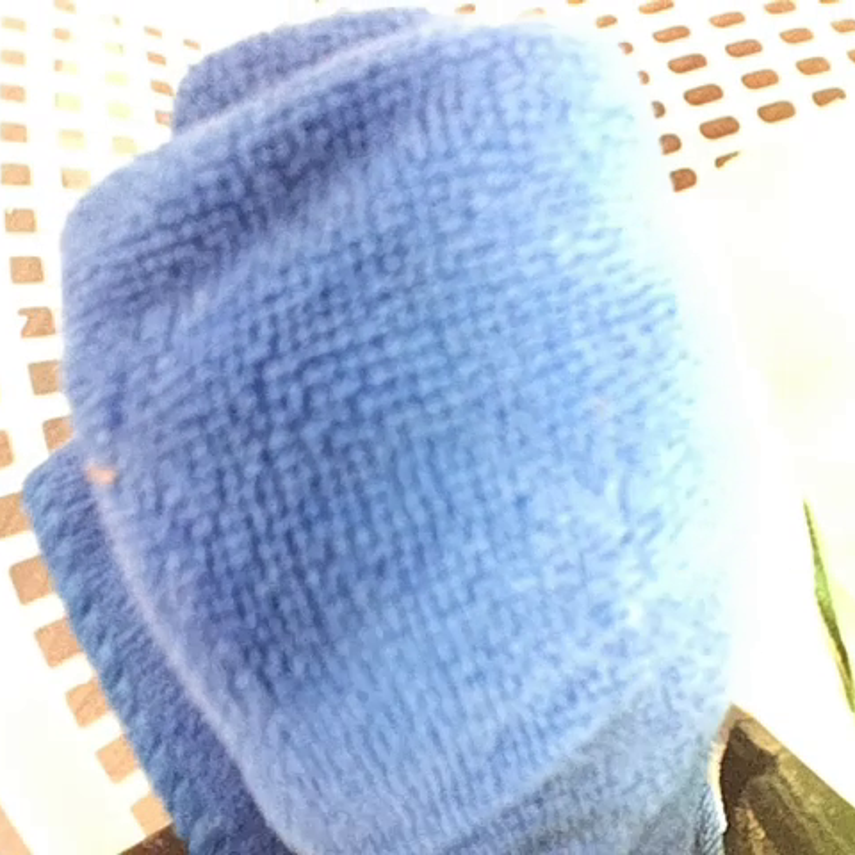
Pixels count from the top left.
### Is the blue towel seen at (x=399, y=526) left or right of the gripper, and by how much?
left: 12 millimeters

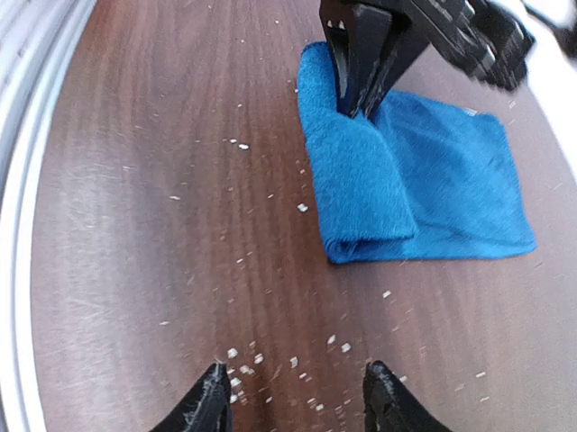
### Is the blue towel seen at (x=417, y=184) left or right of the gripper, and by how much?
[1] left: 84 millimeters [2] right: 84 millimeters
2

